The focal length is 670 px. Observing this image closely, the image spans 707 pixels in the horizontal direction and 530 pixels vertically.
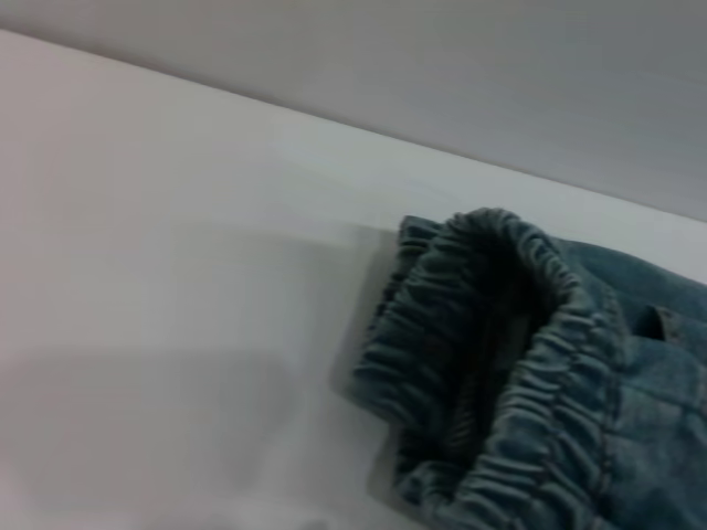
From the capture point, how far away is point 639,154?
368 millimetres

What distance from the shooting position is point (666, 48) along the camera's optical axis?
31.0 cm

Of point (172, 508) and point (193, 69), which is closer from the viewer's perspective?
point (172, 508)

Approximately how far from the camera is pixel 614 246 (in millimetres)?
385

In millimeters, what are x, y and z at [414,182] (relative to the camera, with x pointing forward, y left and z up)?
(355, -36, 45)

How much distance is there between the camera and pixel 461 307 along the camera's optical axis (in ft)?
0.930

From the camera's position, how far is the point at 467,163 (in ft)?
1.236

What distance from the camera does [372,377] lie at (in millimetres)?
276

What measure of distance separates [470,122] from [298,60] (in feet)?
0.311

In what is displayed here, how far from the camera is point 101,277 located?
26.9 centimetres

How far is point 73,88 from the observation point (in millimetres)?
316

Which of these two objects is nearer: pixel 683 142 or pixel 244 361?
pixel 244 361

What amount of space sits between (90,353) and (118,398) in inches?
0.80

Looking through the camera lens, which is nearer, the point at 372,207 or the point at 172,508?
the point at 172,508

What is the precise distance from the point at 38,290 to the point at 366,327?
134mm

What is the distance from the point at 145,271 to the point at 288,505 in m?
0.109

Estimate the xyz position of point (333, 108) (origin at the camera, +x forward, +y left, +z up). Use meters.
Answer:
(0.350, 0.007, 0.083)

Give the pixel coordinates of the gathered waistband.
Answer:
[497,366]
